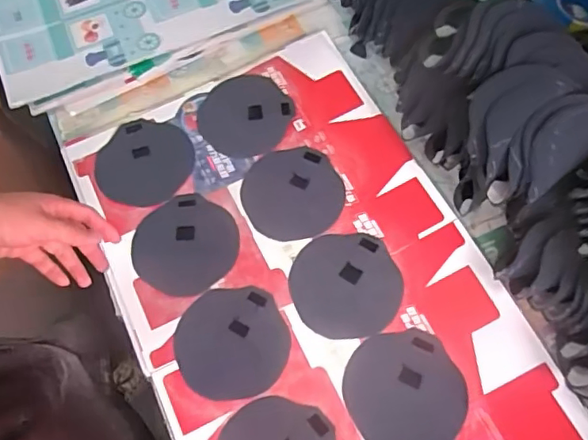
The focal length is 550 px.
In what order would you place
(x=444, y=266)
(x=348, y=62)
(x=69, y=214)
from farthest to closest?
(x=348, y=62)
(x=444, y=266)
(x=69, y=214)

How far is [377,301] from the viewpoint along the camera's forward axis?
73.9 cm

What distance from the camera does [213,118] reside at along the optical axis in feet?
2.889

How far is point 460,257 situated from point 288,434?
0.324m

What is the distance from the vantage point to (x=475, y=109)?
639 mm

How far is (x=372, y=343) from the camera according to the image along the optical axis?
720 millimetres

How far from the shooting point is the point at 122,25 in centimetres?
97.2

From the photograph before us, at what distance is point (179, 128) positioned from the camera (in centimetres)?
87.3

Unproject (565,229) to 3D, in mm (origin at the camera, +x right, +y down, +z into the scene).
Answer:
(320, 12, 651)

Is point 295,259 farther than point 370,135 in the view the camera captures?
No

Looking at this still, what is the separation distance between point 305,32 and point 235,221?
0.374 metres

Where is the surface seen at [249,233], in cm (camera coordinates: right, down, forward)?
(-6.4, 2.0, 78.8)

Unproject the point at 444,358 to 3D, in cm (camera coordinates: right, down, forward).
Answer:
(19.3, 17.6, 70.5)

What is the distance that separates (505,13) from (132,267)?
59.7 centimetres

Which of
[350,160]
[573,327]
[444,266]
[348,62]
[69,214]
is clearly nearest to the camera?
[69,214]

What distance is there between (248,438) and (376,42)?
0.632 meters

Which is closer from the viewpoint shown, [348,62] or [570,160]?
[570,160]

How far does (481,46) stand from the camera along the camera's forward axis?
68.5cm

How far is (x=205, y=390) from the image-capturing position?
0.706 meters

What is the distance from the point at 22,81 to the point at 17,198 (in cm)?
49.1

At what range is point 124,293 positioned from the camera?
763 mm

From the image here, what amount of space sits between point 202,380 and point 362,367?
0.206 m

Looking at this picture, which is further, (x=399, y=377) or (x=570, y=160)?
(x=399, y=377)
